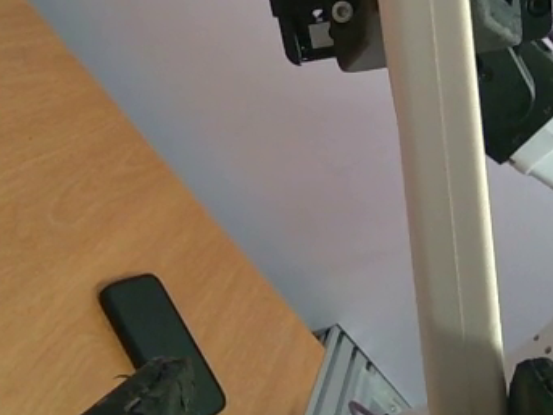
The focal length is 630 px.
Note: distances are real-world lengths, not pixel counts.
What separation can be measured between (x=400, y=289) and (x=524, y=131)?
553 millimetres

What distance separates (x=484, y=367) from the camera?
0.320 ft

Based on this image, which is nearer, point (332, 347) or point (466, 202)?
point (466, 202)

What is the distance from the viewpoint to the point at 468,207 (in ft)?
0.31

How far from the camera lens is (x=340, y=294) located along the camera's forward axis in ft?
2.84

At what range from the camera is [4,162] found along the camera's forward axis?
1.959ft

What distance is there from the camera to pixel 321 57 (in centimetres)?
22.4

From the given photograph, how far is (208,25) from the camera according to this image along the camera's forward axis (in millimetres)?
768

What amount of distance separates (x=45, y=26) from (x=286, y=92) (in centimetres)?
29.4

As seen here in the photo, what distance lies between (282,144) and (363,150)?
0.336 feet

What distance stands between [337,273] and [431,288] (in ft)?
2.50

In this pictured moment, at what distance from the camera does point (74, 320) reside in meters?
0.56

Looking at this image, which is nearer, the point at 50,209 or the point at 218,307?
the point at 50,209

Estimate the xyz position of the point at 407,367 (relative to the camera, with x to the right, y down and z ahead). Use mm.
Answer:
(186, 225, 892)

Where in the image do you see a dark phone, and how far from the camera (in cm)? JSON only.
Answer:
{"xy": [162, 346], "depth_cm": 59.7}

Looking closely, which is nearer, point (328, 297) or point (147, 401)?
point (147, 401)

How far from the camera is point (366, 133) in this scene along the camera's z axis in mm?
772

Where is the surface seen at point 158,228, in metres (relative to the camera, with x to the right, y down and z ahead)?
(-0.127, 0.022, 0.711)
